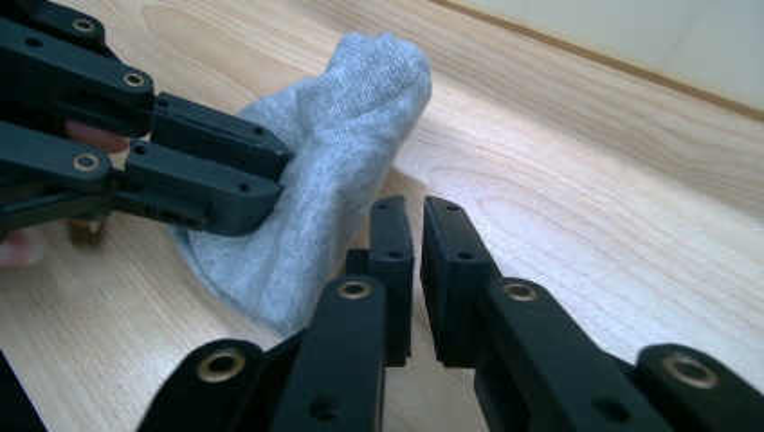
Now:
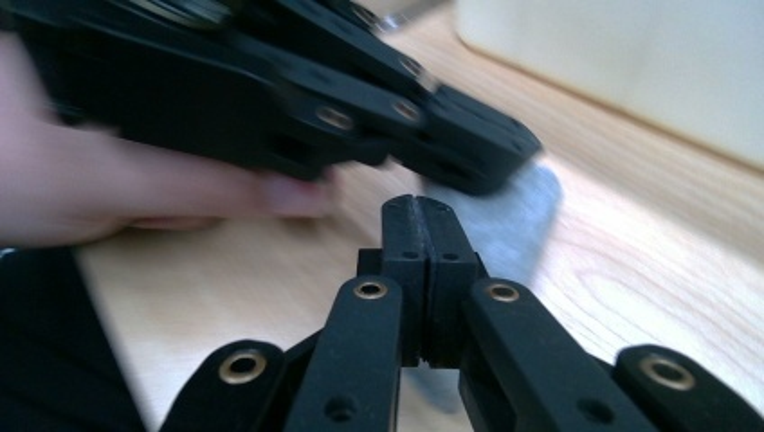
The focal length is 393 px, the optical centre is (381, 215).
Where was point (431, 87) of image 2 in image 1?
moved
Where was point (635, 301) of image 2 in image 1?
[534, 222]
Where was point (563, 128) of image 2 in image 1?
[464, 52]
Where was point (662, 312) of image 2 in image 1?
[560, 230]
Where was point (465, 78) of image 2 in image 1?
[363, 7]
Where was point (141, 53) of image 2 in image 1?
moved
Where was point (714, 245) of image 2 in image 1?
[611, 156]
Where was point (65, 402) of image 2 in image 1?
out of view
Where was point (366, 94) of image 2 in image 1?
moved
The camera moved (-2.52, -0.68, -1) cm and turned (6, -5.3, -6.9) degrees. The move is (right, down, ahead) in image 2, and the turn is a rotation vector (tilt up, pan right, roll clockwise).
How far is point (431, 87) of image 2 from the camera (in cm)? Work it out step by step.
Match in image 1: it moved, so can't triangulate
Depth by eye ≈ 11.7 cm
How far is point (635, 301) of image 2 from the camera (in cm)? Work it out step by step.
Match in image 1: (534, 222)
Lens distortion: small
Without the rotation = (534, 222) rotated by (-6, 5.3, 6.9) degrees = (575, 286)
Shift in x = 575 − 635 = -60 px
Pixels from centre = 575 − 381 = 194 px
Depth = (focal length × move right − pixels from centre × move ahead) / shift = (393 × (-2.52) − 194 × (-1)) / (-60) = (-990.36 − (-194)) / (-60) = -796.36 / (-60) = 13.3 cm
